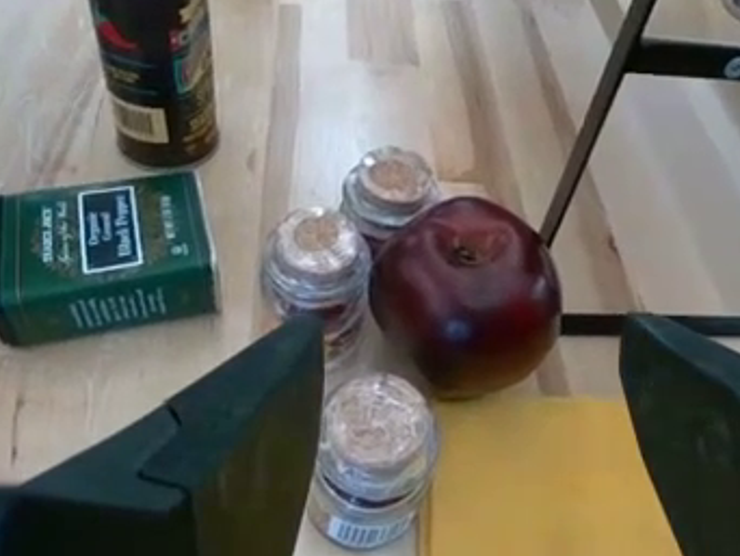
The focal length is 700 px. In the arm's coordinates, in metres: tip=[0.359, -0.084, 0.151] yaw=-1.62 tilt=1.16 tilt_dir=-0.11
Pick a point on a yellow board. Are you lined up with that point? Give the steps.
Yellow board: at (585, 520)
Spot straight below the gripper: below the picture
Error right in the picture ≈ 0.074 m
Error up in the picture ≈ 0.041 m
Picture right, in the arm's axes = (cos(yaw), sin(yaw)) = (cos(-1.62), sin(-1.62)) = (-0.049, -0.999)
Picture up, in the arm's axes = (-sin(yaw), cos(yaw)) = (0.999, -0.049)
Move = error right × picture right + error up × picture up = 0.074 × (-0.049, -0.999) + 0.041 × (0.999, -0.049) = (0.037, -0.076) m
Target = tip + move = (0.359, -0.084) + (0.037, -0.076) = (0.396, -0.160) m
Length of the move = √(0.037² + (-0.076)²) = 0.085 m
Lined up (within 0.02 m)? 0.085 ≥ 0.02, so no
